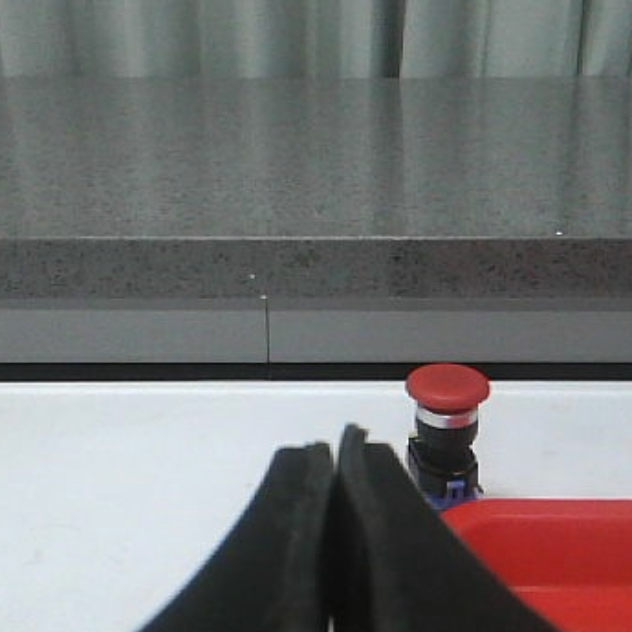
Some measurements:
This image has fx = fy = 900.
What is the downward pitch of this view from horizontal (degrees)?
24
